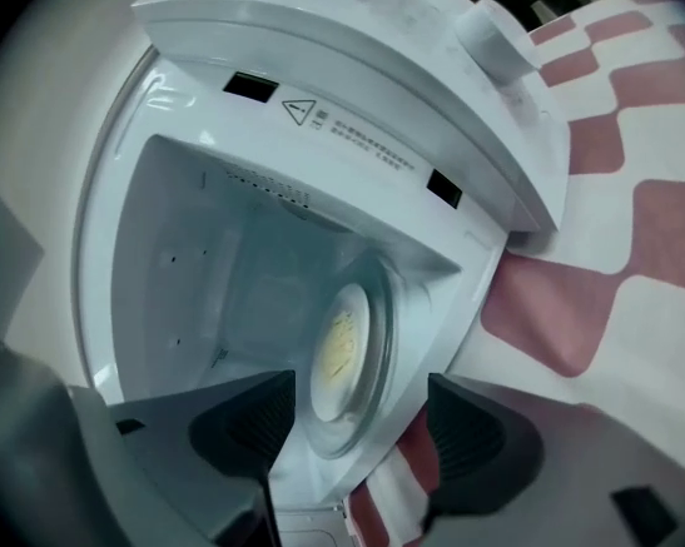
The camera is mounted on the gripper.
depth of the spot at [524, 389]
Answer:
7.1 centimetres
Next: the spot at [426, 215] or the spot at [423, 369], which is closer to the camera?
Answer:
the spot at [426, 215]
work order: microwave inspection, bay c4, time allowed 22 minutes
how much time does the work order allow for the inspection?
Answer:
it allows 22 minutes.
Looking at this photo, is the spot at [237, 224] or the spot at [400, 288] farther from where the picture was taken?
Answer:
the spot at [237, 224]
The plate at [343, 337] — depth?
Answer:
18.8 centimetres
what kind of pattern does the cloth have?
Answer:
it has a red and white checkered pattern.
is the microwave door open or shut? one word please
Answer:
open
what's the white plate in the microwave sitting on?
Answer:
the white plate is sitting on the round glass turntable.
